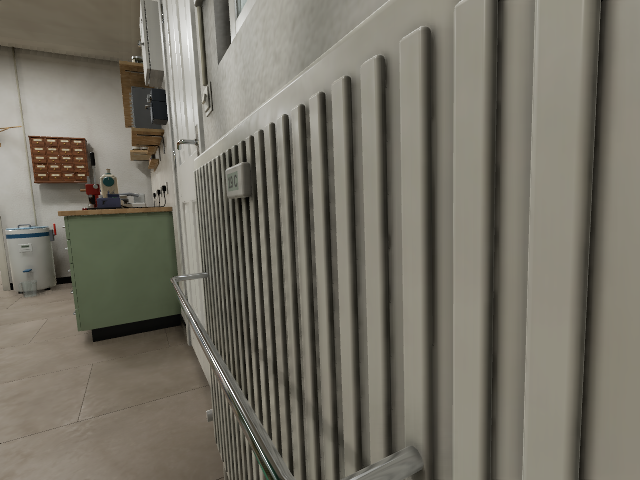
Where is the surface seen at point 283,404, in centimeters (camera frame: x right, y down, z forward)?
(-3.9, 17.7, 36.6)

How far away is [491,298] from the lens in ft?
0.463

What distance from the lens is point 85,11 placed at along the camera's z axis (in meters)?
2.902

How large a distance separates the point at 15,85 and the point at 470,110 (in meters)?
4.877

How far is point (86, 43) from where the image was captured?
345.5 cm

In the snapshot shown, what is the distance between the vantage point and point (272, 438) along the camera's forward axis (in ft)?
1.355

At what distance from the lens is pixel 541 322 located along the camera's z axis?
0.121m

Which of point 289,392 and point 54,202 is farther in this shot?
point 54,202

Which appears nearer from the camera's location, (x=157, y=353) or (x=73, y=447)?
(x=73, y=447)

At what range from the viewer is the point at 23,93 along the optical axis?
353.6 cm

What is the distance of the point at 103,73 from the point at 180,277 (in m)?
4.302

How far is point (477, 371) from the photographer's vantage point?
146 millimetres

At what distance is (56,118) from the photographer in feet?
12.074

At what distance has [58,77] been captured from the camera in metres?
3.662

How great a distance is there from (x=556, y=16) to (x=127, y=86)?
304.6 cm

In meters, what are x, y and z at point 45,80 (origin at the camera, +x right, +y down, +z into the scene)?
(-2.903, -1.687, 3.612)

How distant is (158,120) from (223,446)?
185.0cm

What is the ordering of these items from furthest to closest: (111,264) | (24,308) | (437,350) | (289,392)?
(24,308) → (111,264) → (289,392) → (437,350)

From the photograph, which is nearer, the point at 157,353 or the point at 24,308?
the point at 157,353

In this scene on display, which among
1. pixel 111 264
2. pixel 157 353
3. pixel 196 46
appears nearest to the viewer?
pixel 196 46

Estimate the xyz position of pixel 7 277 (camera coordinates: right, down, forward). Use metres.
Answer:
(-3.274, 0.393, 3.578)
